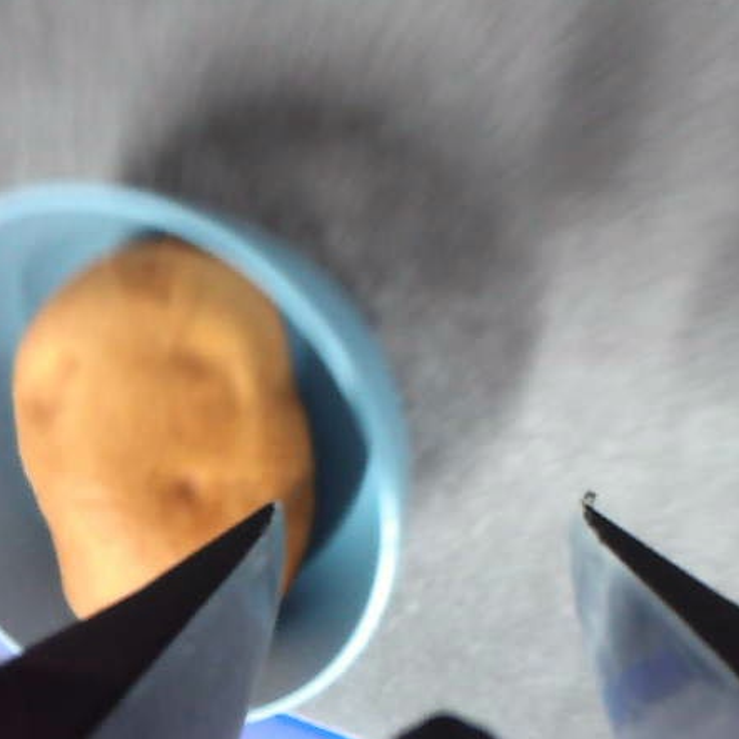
> When the gripper slides sideways to push the potato, which side of the gripper leads, right or left, from the camera's view?
[A] right
[B] left
B
> From the wrist camera's view, if the gripper slides right, is it moving toward or away from the potato?
[A] toward
[B] away from
B
